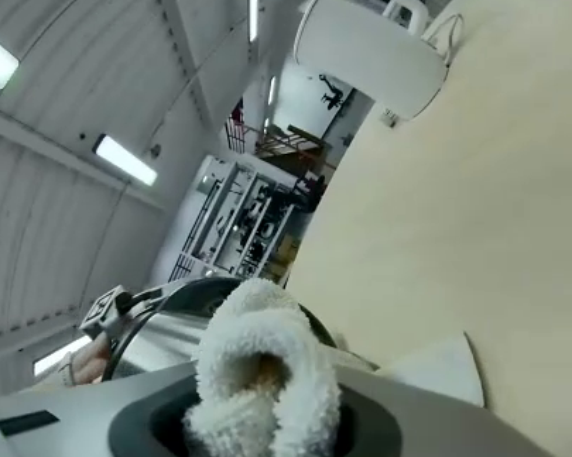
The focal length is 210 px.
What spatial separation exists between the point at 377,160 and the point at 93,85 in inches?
98.90

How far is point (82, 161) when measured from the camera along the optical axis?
154.3 centimetres

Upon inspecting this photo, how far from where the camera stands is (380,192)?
375 millimetres

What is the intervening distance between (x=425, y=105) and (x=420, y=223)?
0.234 meters

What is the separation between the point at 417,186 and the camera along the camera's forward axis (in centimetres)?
27.2

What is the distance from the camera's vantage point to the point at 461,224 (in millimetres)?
176

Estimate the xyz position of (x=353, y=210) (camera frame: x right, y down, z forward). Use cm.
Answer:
(14.6, -3.9, 46.1)

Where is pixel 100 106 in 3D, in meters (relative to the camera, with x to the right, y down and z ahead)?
(-1.808, -1.306, 1.585)

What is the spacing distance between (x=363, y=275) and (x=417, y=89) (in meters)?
0.317

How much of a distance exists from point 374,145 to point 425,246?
14.97 inches

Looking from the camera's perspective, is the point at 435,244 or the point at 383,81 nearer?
the point at 435,244

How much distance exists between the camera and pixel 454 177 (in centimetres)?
20.9

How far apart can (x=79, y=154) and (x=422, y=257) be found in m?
2.701

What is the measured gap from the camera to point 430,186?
9.66 inches

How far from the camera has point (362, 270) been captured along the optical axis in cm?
31.5

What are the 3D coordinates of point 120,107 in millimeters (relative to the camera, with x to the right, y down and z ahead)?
(-1764, -1397, 1837)

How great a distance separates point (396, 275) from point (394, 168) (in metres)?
0.210

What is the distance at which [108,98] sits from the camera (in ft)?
5.320

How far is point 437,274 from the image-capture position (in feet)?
0.585
